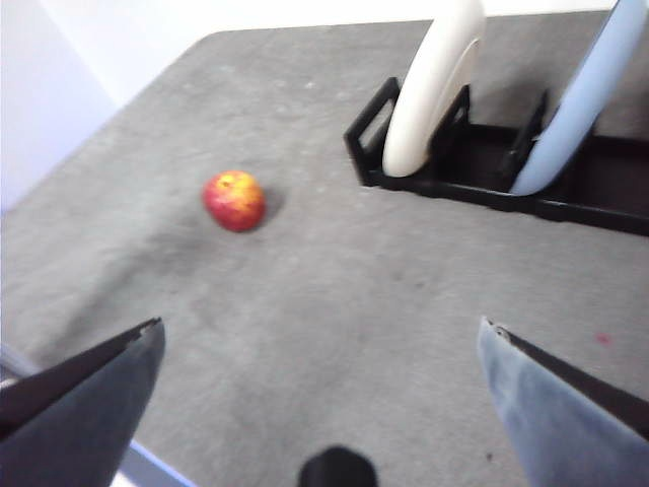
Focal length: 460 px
the apple distance (gripper tips):
434 millimeters
